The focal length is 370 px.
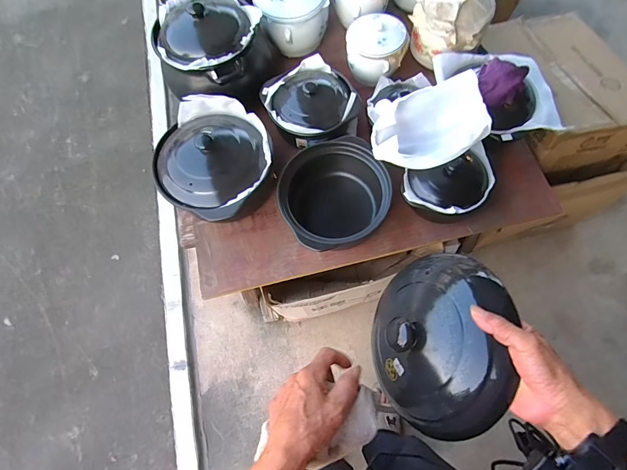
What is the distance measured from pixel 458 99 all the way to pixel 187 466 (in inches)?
52.49

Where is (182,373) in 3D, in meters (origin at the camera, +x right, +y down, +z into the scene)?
(-0.448, 0.478, 1.301)

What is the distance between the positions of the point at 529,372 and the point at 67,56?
2.288m

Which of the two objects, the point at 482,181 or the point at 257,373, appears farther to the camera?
the point at 257,373

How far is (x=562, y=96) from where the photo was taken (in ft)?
3.381

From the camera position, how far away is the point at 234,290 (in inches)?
34.82

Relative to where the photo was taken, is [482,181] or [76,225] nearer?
[482,181]

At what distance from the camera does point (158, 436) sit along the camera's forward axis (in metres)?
1.253

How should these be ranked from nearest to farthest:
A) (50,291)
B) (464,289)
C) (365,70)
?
(464,289) → (365,70) → (50,291)

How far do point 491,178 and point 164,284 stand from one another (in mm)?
1185

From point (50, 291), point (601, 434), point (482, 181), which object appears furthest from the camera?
point (50, 291)

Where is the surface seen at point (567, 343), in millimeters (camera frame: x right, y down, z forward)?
(861, 367, 1231)

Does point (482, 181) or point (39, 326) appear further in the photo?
point (39, 326)

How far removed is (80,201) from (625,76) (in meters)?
1.942

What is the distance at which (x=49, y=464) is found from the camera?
1238mm

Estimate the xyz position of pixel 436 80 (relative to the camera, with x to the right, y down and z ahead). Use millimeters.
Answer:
(310, -388, 912)

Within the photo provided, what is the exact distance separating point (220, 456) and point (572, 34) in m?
1.740

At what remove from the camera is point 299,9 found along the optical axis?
978 mm

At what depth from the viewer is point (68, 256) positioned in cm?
149.0

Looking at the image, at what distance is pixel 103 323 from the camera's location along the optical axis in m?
1.398

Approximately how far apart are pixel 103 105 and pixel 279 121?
1.257 meters

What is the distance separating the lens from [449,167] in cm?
79.9

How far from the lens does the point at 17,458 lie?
124.6 cm
